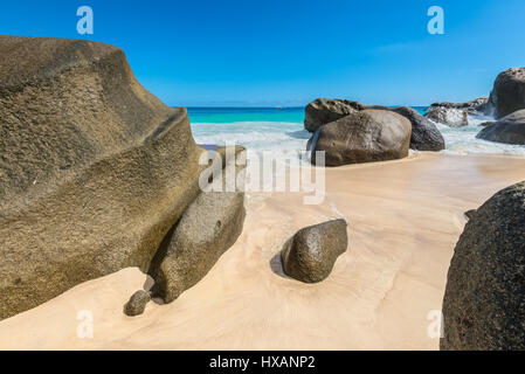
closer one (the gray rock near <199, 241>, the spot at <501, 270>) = spot at <501, 270>
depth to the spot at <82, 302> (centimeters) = 312
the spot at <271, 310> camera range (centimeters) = 317
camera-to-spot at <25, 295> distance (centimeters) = 299
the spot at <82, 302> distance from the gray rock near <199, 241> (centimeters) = 122
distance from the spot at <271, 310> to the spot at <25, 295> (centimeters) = 228
